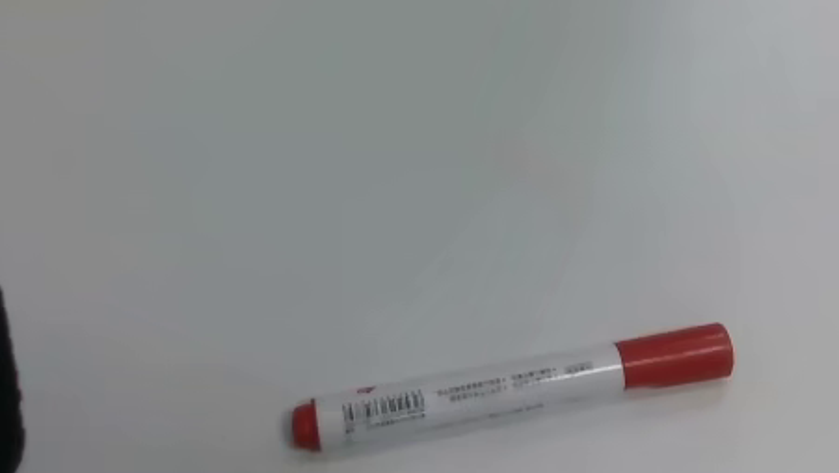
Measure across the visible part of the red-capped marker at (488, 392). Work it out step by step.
Actual span: about 14.4 cm
Endpoints: (289, 429), (732, 348)
Span in the image = sqrt((732 - 289)^2 + (429 - 348)^2) = 450 px
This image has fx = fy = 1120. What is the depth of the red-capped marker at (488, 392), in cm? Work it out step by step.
Depth = focal length * actual span / span in the image = 1120 * 14.4 / 450 = 35.8 cm
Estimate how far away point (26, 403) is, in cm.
36.3
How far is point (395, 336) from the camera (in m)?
0.379
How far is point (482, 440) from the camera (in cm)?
35.9
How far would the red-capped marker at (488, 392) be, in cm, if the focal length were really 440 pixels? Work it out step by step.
Depth = focal length * actual span / span in the image = 440 * 14.4 / 450 = 14.1 cm
